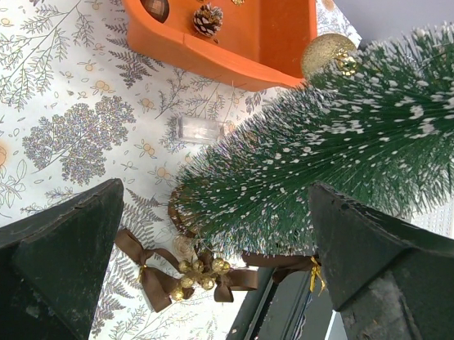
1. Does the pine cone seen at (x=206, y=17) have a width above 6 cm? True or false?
false
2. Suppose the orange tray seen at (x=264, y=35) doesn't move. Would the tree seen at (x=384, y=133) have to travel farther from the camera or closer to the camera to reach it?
farther
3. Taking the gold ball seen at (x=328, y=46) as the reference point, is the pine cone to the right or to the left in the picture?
left
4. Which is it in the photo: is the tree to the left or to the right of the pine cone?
right
